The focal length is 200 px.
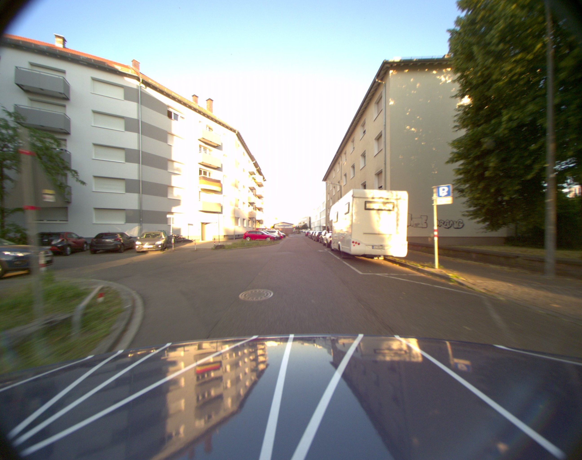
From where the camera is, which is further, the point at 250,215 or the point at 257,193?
the point at 257,193

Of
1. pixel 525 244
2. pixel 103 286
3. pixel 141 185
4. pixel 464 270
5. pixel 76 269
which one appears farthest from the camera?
pixel 141 185

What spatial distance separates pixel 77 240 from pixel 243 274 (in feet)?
48.0

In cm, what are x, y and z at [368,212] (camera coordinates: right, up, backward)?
(312, 79, -834)

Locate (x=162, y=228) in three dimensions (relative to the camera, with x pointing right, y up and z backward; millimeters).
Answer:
(-13284, 351, -20842)

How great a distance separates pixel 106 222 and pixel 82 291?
56.3ft

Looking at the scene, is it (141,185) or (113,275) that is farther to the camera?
(141,185)

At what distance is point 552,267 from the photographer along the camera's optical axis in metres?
5.66

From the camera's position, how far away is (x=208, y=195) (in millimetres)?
25839

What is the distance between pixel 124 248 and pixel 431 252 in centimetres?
2031

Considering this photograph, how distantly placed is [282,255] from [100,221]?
17.4 meters

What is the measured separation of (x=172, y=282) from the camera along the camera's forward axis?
21.4 ft

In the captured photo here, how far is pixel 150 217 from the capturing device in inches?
786

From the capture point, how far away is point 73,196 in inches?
671

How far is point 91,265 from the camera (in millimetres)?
10047

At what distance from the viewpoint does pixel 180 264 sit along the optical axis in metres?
10.1

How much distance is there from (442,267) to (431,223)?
26.8 ft

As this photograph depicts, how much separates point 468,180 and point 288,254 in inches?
385

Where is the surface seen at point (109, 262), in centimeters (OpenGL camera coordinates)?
(-992, -161, -1111)

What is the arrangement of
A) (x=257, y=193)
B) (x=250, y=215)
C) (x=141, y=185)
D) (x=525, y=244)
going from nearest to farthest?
(x=525, y=244) → (x=141, y=185) → (x=250, y=215) → (x=257, y=193)

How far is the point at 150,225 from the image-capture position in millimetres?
19973

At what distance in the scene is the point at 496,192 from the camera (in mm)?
7928

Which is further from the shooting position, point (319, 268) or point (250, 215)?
point (250, 215)
